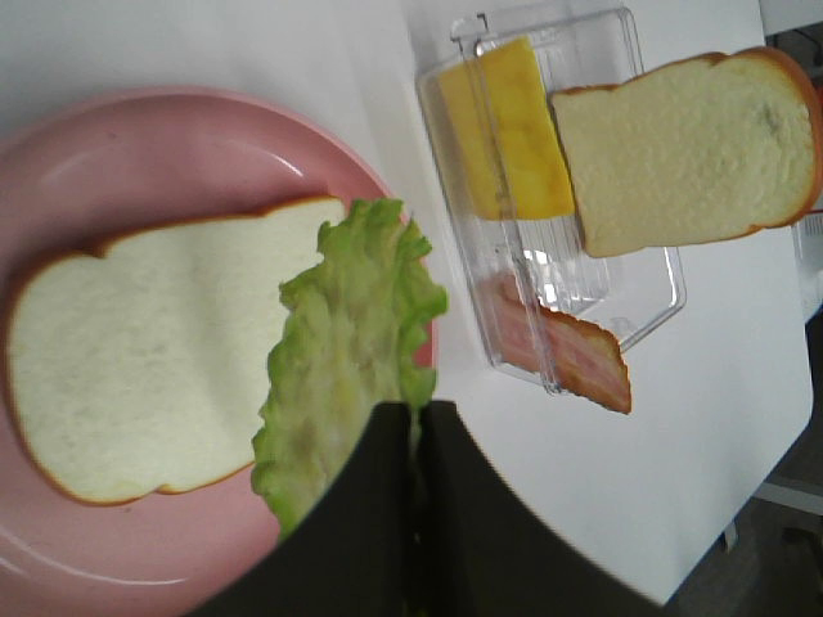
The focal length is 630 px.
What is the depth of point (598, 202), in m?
0.392
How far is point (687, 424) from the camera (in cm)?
50.7
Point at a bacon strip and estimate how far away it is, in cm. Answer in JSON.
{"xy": [593, 372], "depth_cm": 29.9}
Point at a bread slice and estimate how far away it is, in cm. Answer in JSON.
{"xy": [696, 153], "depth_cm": 34.6}
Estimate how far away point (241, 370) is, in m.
0.251
